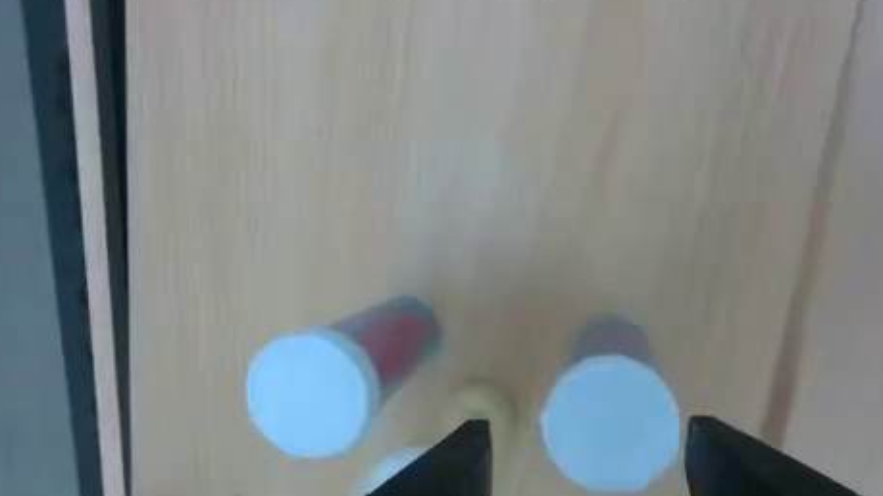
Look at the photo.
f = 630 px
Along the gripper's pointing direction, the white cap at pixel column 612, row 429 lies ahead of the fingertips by 1.1cm.
